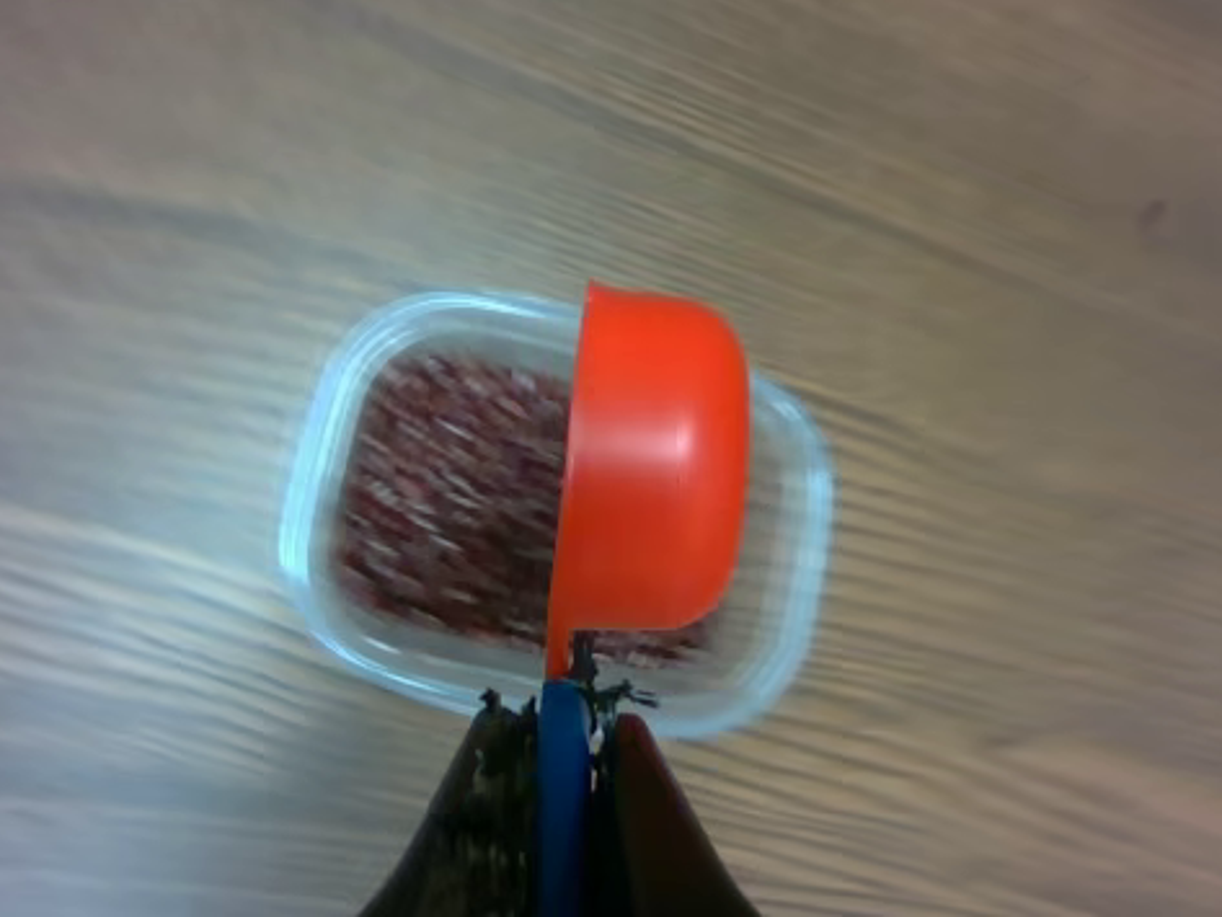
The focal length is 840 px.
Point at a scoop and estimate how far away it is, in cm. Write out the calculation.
Location: (660, 378)
Endpoints: (638, 628), (673, 299)
Size in the image = √((673 - 638)² + (628 - 299)²) = 331 px
Real size ≈ 5.5 cm
Depth = focal length · real size / size in the image = 840 · 5.5 / 331 = 14.0 cm
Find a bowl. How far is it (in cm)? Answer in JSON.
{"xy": [424, 662], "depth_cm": 23.4}
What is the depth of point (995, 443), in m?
0.37
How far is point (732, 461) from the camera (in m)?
0.13
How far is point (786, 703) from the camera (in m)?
0.33
